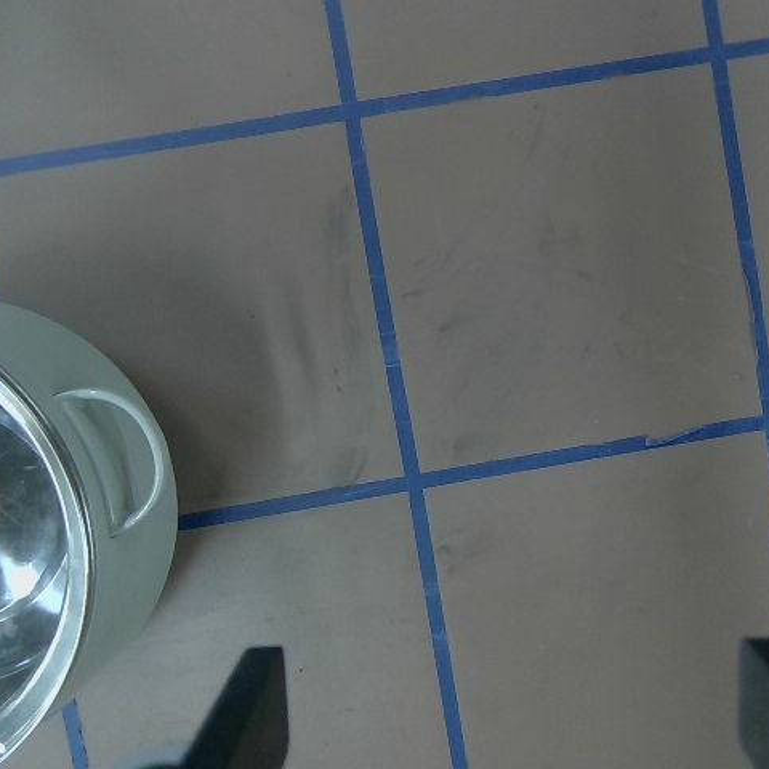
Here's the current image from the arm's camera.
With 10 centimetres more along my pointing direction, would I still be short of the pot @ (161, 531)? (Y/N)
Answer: Y
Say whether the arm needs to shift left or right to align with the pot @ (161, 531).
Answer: Hmm, left.
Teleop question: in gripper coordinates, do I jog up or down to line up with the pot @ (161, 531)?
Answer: It's down.
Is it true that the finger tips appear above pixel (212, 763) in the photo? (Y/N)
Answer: Y.
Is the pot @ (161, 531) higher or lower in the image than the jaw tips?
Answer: In the image, the pot @ (161, 531) appears higher than the jaw tips.
